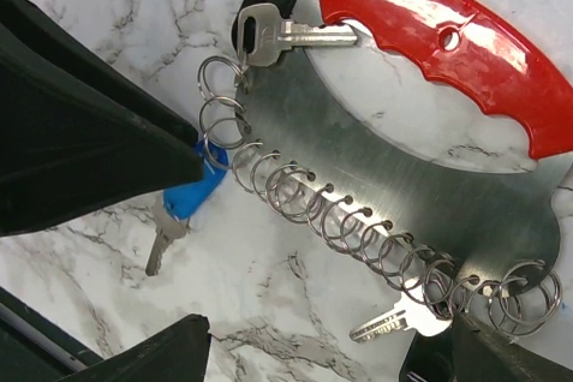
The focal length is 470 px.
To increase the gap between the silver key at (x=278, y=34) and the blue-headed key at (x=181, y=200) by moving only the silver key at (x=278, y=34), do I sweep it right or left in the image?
right
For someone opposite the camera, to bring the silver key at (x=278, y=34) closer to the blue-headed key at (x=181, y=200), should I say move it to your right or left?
right
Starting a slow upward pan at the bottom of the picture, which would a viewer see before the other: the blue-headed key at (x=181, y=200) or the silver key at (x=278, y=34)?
the blue-headed key
